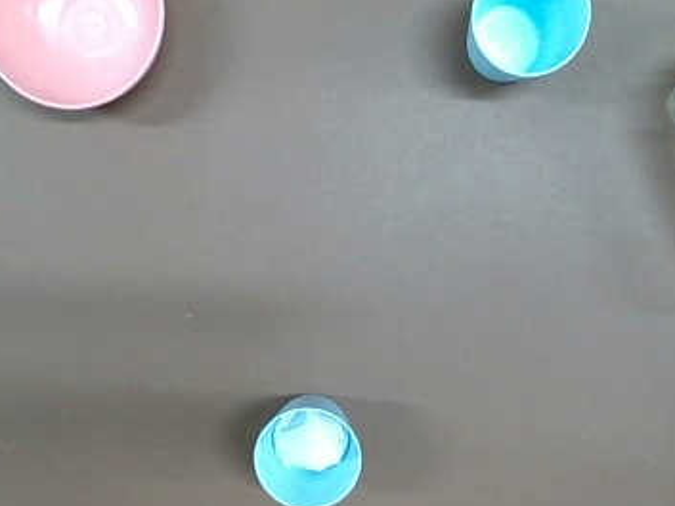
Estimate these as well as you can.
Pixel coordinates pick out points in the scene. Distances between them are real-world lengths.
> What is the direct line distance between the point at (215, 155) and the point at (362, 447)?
0.261 m
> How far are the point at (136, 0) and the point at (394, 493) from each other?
0.430 m
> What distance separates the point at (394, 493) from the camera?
0.596 m
